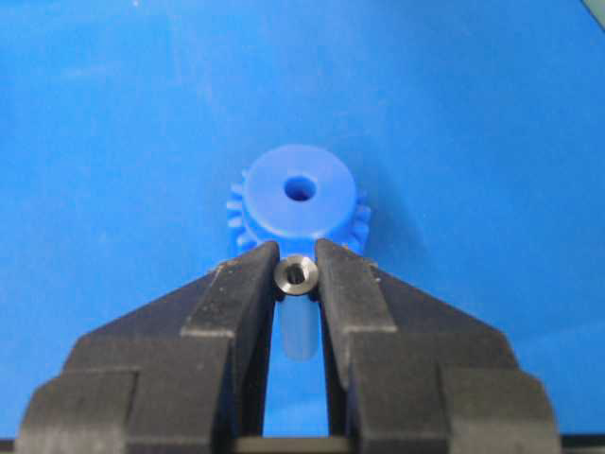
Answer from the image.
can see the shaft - yes
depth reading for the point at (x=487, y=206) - 31 centimeters
